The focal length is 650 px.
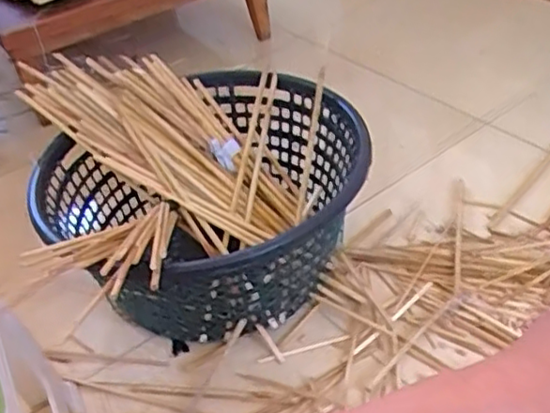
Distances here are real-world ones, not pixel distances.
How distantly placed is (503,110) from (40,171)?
976mm

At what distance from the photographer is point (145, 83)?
113.6 cm

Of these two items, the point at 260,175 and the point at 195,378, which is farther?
the point at 260,175

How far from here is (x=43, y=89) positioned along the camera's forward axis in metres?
1.140

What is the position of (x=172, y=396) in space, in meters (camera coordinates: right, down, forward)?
(-0.148, 0.275, 0.941)

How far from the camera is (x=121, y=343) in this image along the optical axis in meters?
1.131

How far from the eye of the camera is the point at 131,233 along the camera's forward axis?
0.848 m

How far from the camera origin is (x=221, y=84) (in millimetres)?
1205

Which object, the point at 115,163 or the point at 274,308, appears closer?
the point at 274,308

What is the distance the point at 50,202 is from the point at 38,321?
19.4 cm

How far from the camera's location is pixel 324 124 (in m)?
1.093

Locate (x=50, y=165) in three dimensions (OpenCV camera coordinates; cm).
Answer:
(-35.5, -6.5, 103.5)

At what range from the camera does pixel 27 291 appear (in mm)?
1017

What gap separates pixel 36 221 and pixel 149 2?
0.767 meters

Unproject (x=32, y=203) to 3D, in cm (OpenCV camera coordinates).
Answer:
(-35.8, -0.5, 96.7)

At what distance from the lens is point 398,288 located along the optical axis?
1.059 metres

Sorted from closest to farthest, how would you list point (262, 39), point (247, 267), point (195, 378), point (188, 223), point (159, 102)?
point (247, 267), point (195, 378), point (188, 223), point (159, 102), point (262, 39)

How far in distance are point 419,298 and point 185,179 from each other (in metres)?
0.422

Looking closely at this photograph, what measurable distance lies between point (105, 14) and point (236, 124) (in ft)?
1.689

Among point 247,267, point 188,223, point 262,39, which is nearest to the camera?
point 247,267

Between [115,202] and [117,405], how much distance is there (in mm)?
386

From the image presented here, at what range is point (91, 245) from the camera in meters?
0.841
